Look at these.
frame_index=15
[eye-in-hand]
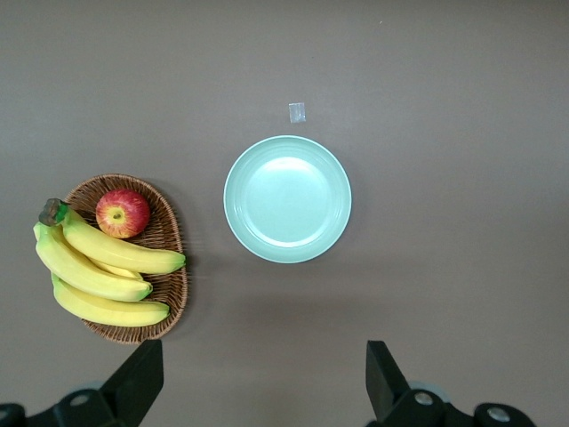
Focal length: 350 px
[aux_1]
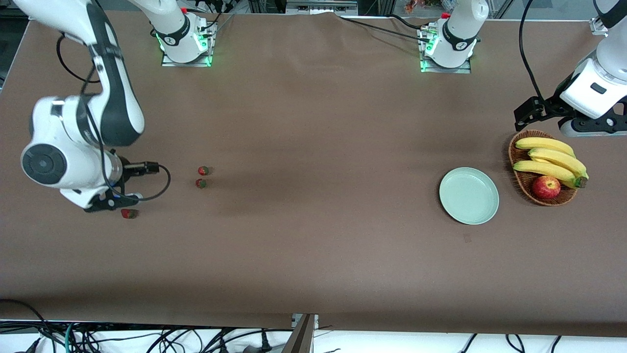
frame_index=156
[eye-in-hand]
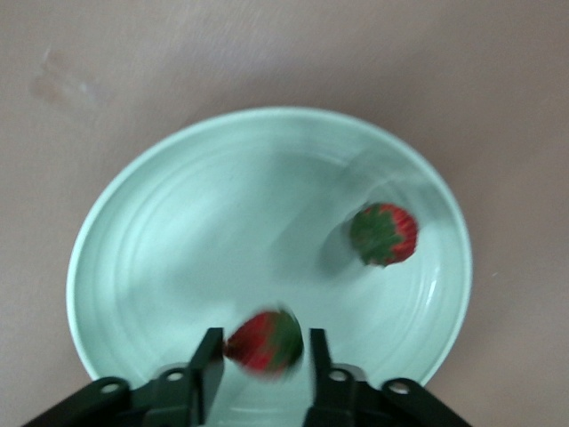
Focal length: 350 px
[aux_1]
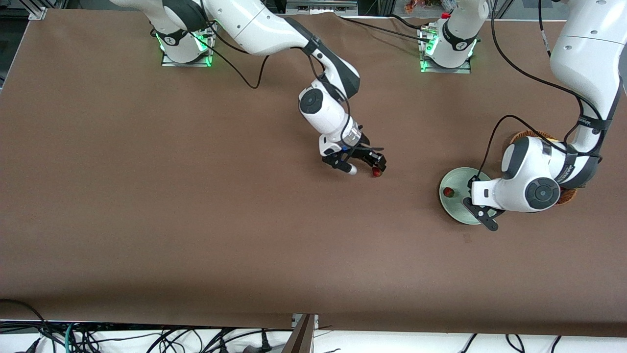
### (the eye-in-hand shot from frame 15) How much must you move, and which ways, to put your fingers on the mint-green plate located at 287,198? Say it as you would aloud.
one centimetre right / six centimetres up / thirty-nine centimetres forward

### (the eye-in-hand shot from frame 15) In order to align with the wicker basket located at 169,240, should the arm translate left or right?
left

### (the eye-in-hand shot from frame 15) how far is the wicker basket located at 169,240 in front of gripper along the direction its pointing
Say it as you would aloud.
forty centimetres

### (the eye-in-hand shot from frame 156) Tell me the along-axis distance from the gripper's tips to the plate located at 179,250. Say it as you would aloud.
two centimetres

